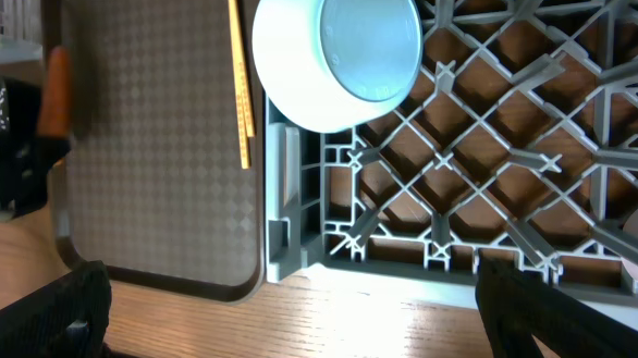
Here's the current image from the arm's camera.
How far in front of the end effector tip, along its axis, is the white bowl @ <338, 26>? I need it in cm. 13.9 centimeters
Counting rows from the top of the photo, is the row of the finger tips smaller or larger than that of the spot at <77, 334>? smaller
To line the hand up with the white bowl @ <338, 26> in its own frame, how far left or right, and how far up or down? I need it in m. 0.022 meters right, then 0.057 meters up
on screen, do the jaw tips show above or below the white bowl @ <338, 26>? below
